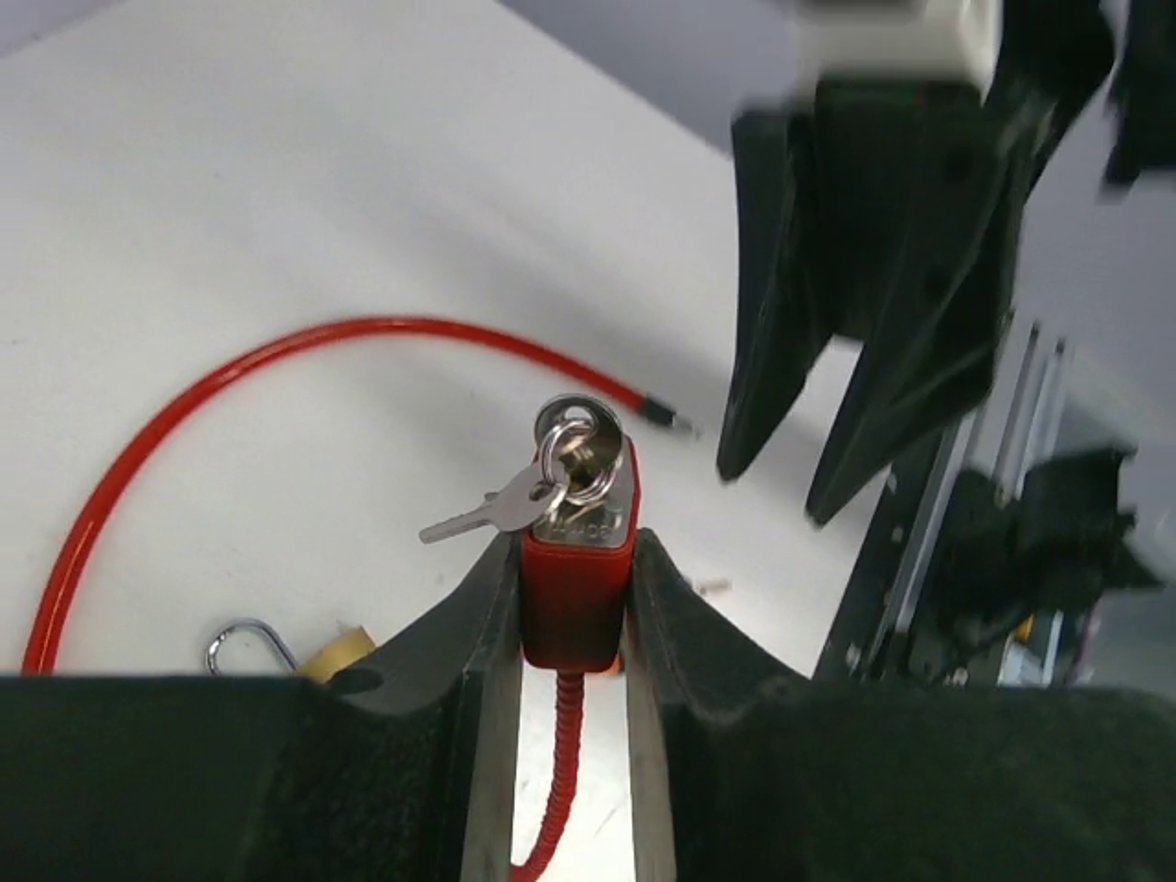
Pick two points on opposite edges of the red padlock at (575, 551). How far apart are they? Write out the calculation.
Physical size ≈ 1.7 cm
Opposite edges: (522, 546), (633, 557)
Apparent size = √((633 − 522)² + (557 − 546)²) = 112 px
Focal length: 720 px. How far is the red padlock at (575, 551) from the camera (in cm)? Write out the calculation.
Depth = focal length × physical size ÷ apparent size = 720 × 1.7 ÷ 112 = 10.9 cm
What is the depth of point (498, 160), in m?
0.59
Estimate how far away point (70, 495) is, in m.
0.39
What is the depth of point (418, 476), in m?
0.45
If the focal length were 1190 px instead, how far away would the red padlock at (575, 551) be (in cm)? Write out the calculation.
Depth = focal length × physical size ÷ apparent size = 1190 × 1.7 ÷ 112 = 18.1 cm
